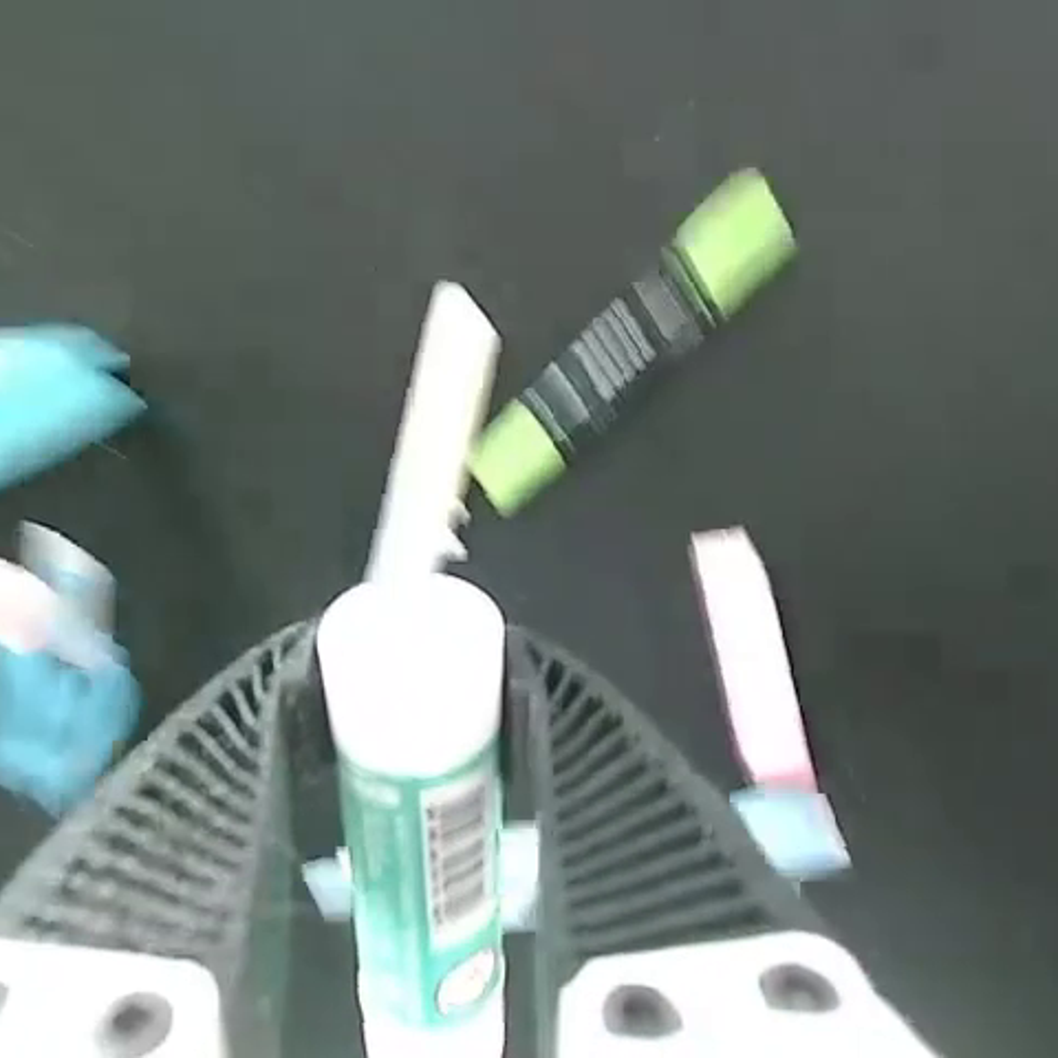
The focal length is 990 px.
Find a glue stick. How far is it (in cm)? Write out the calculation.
Pixel: (735, 243)
Edges: (486, 490), (774, 201)
Apparent size = √((774 - 486)² + (490 - 201)²) = 408 px
Actual size ≈ 13.1 cm
Distance = focal length · actual size / apparent size = 990 · 13.1 / 408 = 31.8 cm
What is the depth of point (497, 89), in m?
0.341
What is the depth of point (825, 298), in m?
0.312
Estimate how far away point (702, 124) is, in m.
0.330
